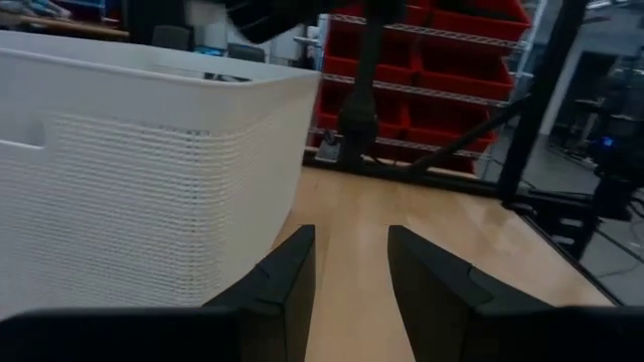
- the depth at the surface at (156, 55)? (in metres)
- around 0.439 m
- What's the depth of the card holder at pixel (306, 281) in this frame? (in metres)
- I don't see any card holder in this image.
